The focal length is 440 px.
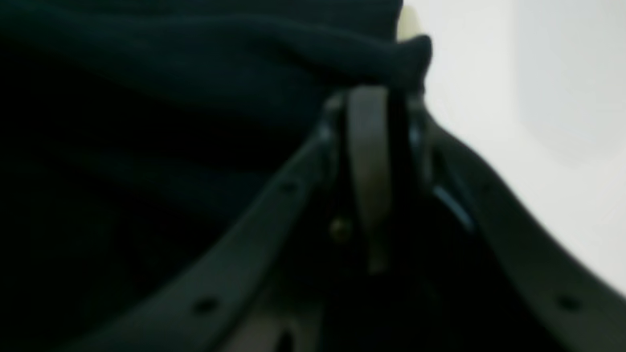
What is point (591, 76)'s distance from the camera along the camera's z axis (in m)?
0.221

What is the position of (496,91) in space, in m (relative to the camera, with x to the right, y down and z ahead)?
(0.099, -0.046, 0.223)

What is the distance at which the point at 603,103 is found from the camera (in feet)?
0.715

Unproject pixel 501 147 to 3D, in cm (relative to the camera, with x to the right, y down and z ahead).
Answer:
(9.8, -1.5, 21.7)

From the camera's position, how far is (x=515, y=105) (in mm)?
221

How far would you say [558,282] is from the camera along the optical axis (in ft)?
0.185

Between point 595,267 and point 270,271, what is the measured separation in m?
0.202

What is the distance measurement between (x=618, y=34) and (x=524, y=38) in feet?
0.191

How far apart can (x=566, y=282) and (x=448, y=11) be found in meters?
0.211

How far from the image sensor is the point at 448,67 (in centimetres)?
22.7

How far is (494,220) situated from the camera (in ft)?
0.230

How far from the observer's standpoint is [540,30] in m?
0.228

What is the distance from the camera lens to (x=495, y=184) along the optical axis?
79 millimetres

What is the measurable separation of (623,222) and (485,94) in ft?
0.323

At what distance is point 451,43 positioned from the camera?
0.229 m

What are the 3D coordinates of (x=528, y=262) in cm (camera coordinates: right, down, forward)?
(3.2, 1.3, 6.1)

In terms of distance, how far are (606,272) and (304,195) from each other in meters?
0.194

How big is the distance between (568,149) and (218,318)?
0.708ft
